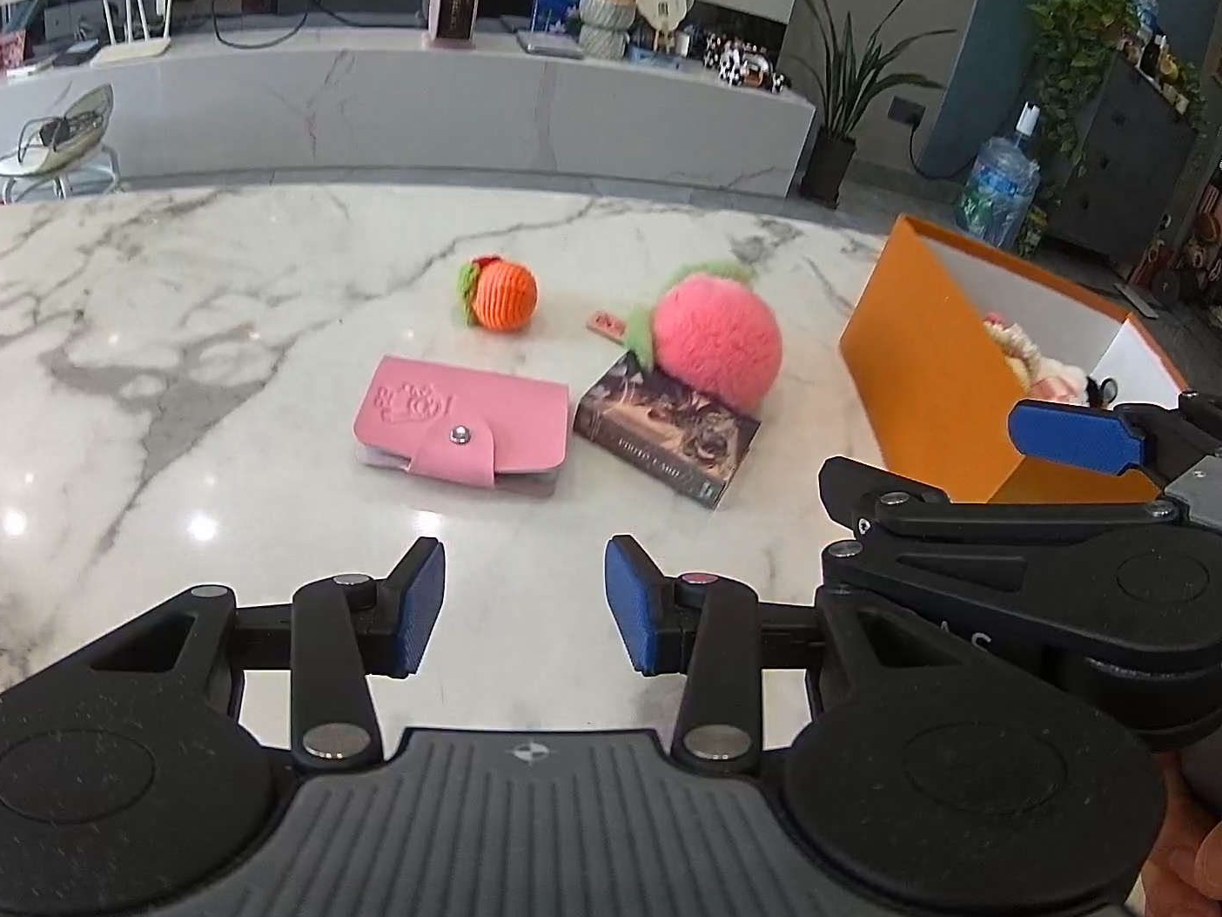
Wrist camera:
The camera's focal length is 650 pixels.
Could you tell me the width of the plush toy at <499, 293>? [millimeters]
49 mm
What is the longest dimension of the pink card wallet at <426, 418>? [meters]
0.101 m
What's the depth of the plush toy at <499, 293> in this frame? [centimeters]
38.1 cm
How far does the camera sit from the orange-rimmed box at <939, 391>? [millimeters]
321 mm
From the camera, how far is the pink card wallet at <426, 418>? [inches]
12.2 in
